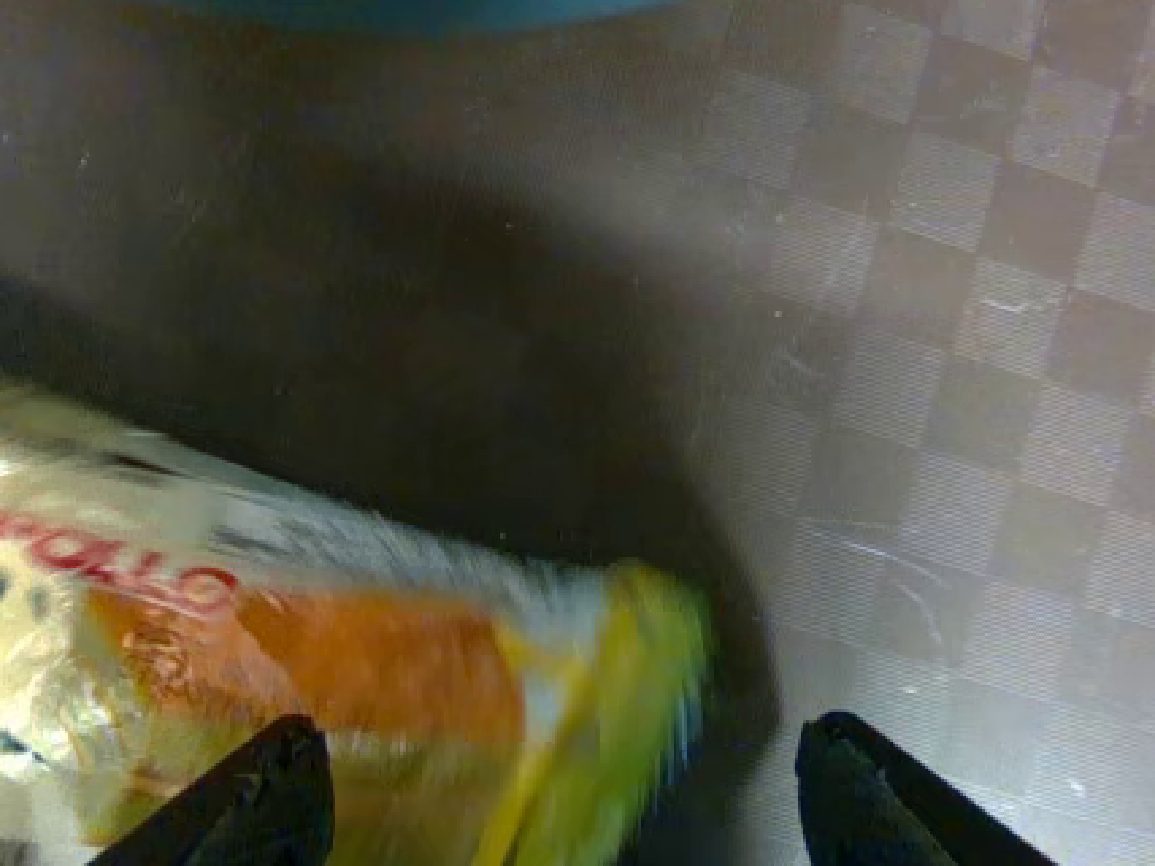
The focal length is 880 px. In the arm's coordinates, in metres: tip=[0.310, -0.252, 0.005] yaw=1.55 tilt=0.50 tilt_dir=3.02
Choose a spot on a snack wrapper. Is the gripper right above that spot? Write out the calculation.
Snack wrapper: at (20, 602)
Going straight down, the gripper lands at: (548, 761)
Error right in the picture ≈ -0.054 m
Error up in the picture ≈ 0.018 m
Picture right, in the arm's axes = (cos(yaw), sin(yaw)) = (cos(1.55), sin(1.55)) = (0.021, 1.000)
Picture up, in the arm's axes = (-sin(yaw), cos(yaw)) = (-1.000, 0.021)
Move = error right × picture right + error up × picture up = -0.054 × (0.021, 1.000) + 0.018 × (-1.000, 0.021) = (-0.019, -0.054) m
Goal = tip + move = (0.310, -0.252) + (-0.019, -0.054) = (0.291, -0.306) m
Distance to move = √((-0.019)² + (-0.054)²) = 0.057 m
Lined up (within 0.02 m)? 0.057 ≥ 0.02, so no
